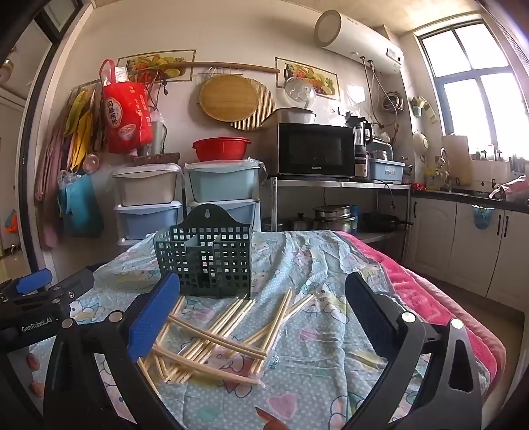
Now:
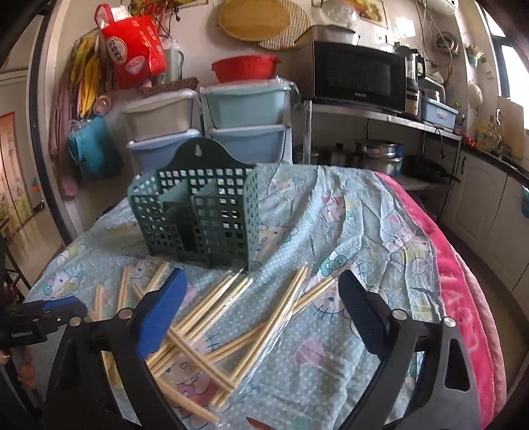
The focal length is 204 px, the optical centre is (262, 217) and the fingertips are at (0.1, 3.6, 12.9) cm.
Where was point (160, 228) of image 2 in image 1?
[179, 269]
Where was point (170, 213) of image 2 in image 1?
[190, 256]
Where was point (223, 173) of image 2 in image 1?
[226, 230]
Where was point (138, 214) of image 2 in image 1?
[158, 258]
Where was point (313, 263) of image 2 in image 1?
[295, 287]
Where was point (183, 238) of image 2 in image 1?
[199, 277]
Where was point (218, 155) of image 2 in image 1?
[222, 217]
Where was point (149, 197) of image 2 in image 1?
[174, 243]
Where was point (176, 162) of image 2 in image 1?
[187, 221]
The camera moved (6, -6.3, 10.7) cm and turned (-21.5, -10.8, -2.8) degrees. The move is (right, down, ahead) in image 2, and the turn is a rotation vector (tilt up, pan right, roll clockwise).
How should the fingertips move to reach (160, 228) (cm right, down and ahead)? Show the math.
In image 1: (179, 269)
Lens distortion: small
Without the rotation = (179, 269) rotated by (21.5, 10.8, 2.8) degrees = (222, 187)
Parallax in x = 222 − 160 = 62 px
Pixels from centre = 222 − 262 = -40 px
Depth = (focal length × move right − pixels from centre × move ahead) / parallax = (204 × 6 − (-40) × 10.7) / 62 = (1224 − (-428)) / 62 = 1652 / 62 = 26.6 cm
Right of the camera ≈ -14.7 cm
Down from the camera ≈ 1.5 cm
From the fingertips = (right, down, depth) − fingertips = (-14.7, 1.5, 26.6) − (0.1, 3.6, 12.9) = (-14.8, -2.1, 13.7) cm
Between the fingers? no
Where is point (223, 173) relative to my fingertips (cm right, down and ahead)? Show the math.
In image 1: (226, 230)
Lens distortion: small
Without the rotation = (226, 230) rotated by (21.5, 10.8, 2.8) degrees = (266, 151)
Parallax in x = 266 − 223 = 43 px
Pixels from centre = 266 − 262 = 4 px
Depth = (focal length × move right − pixels from centre × move ahead) / parallax = (204 × 6 − 4 × 10.7) / 43 = (1224 − 42.8) / 43 = 1181.2 / 43 = 27.5 cm
Right of the camera ≈ -5.5 cm
Down from the camera ≈ -6.1 cm
From the fingertips = (right, down, depth) − fingertips = (-5.5, -6.1, 27.5) − (0.1, 3.6, 12.9) = (-5.6, -9.7, 14.6) cm
Between the fingers? no
